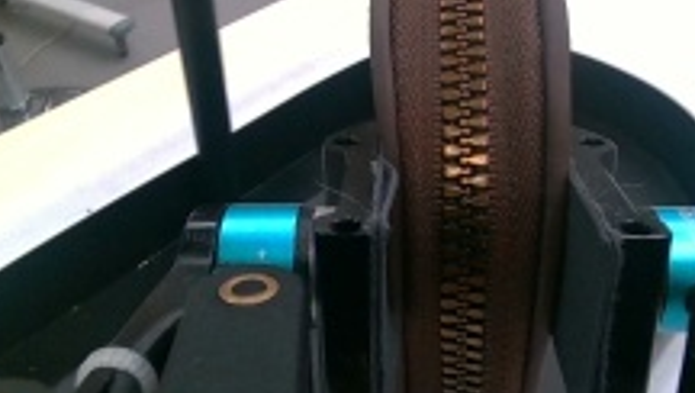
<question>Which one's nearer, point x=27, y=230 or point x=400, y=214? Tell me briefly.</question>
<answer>Point x=400, y=214, I think.</answer>
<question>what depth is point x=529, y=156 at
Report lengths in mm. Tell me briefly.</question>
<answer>89 mm from the camera.</answer>
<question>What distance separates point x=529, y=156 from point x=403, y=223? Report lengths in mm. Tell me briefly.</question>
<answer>That's roughly 19 mm.</answer>
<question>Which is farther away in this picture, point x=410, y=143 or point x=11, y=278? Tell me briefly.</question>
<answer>Probably point x=11, y=278.</answer>
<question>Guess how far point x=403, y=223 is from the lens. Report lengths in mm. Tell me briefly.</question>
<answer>About 94 mm.</answer>
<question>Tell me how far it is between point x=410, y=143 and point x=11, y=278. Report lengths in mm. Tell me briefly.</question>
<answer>It's about 159 mm.</answer>
